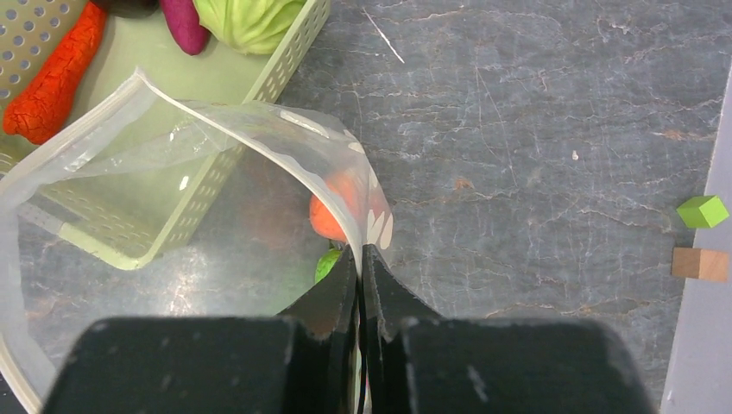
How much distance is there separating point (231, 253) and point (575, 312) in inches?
13.56

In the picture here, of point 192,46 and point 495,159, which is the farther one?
point 495,159

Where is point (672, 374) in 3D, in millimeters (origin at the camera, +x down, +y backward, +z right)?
(172, -381, 318)

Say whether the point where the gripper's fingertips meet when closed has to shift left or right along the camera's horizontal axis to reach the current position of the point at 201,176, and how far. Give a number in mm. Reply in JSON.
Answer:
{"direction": "left", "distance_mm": 116}

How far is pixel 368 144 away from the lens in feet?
1.193

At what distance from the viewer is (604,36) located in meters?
0.391

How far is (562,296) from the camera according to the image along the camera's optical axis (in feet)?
1.228

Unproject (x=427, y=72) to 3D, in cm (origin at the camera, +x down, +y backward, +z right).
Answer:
(-13.7, -37.3, 6.4)

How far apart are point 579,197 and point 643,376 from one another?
0.194m

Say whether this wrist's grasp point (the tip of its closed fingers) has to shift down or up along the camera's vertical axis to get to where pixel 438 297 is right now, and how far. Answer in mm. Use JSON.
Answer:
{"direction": "down", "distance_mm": 71}

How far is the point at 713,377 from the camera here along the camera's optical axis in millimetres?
385

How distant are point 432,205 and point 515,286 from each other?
0.117 metres

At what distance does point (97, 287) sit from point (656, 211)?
0.555 m

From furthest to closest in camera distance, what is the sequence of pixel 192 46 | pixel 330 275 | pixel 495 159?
1. pixel 495 159
2. pixel 192 46
3. pixel 330 275

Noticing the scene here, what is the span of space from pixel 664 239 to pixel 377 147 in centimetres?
31.5

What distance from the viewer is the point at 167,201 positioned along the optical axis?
341mm

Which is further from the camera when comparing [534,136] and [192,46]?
[534,136]

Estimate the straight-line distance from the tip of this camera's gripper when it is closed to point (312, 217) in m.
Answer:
0.178

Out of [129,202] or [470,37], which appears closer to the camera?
[129,202]

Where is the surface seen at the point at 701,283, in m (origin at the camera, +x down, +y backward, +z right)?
(0.079, -0.388, 0.354)

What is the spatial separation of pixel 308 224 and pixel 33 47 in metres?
0.287

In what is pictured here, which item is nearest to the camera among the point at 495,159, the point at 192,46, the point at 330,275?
the point at 330,275

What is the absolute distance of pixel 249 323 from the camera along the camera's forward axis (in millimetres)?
34

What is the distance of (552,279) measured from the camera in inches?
14.73

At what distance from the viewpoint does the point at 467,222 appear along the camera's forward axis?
0.369 meters

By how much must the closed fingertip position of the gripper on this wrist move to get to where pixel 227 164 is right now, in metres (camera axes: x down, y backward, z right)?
(-0.055, -0.170, -0.116)

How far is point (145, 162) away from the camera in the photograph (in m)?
0.342
